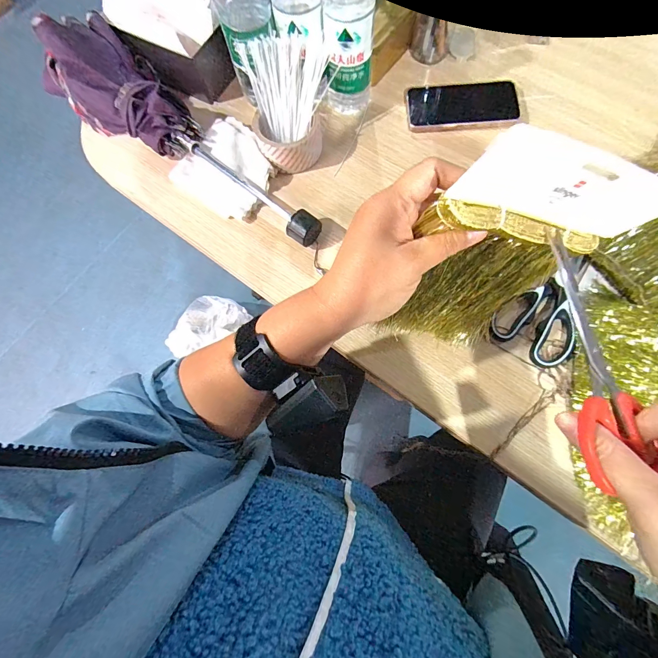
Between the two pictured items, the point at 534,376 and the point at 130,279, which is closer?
the point at 534,376

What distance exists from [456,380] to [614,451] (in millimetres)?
204

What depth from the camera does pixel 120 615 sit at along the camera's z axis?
5.48 inches

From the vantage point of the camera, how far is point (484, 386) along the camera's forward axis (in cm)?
39.5

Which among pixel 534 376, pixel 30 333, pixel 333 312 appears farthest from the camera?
pixel 30 333

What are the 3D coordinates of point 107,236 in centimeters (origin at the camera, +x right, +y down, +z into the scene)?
(-90.4, -37.9, 140.3)

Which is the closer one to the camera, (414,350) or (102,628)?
(102,628)

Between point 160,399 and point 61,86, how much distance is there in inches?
19.97

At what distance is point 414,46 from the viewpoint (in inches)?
20.90

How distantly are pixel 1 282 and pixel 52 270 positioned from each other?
19.0cm

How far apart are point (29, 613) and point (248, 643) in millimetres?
92

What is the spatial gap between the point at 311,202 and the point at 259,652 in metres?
0.452

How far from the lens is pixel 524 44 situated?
1.759 ft

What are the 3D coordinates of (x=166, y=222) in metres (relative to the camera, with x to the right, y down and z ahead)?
(-0.226, -0.148, 0.477)

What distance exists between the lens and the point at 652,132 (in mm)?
489

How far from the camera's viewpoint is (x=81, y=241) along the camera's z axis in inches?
53.40

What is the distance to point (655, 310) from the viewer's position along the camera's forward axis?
383 mm

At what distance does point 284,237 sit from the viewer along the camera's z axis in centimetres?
46.5

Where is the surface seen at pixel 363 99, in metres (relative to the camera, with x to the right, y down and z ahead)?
(0.052, -0.345, 0.516)

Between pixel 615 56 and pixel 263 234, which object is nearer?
pixel 263 234

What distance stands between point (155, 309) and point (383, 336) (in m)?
1.103

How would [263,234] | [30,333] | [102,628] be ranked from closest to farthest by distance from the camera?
[102,628], [263,234], [30,333]

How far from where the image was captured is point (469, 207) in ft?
0.715
